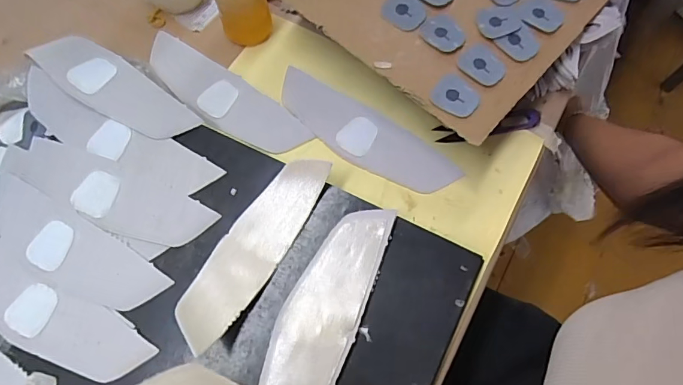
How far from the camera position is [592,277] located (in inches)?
44.59

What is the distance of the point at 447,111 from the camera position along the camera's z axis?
374 millimetres

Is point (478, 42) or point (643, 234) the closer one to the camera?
point (643, 234)

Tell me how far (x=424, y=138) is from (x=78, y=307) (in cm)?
33.4

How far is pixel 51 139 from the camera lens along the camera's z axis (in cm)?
40.7

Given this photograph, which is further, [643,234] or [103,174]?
[103,174]

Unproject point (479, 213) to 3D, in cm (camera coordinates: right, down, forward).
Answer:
(12.6, 1.9, 40.7)

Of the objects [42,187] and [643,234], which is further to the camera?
[42,187]

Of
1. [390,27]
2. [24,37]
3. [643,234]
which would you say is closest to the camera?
[643,234]

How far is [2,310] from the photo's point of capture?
35.2 cm

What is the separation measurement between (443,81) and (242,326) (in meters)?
0.26

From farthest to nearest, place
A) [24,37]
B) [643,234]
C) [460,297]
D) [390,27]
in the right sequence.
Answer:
[24,37] → [390,27] → [460,297] → [643,234]

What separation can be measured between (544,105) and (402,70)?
162 mm

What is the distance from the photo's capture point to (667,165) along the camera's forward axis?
15.22 inches

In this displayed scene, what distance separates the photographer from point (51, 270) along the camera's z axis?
1.186ft

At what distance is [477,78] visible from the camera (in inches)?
15.11

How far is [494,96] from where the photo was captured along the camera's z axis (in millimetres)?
379

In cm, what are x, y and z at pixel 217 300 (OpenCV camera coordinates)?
(-9.5, 8.3, 34.0)

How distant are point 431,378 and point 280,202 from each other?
7.25 inches

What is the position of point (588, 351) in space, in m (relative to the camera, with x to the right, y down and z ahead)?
(0.145, 0.093, 0.261)

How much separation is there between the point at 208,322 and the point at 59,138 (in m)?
0.23

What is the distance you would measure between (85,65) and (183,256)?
20.3cm

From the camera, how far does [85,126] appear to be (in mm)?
399
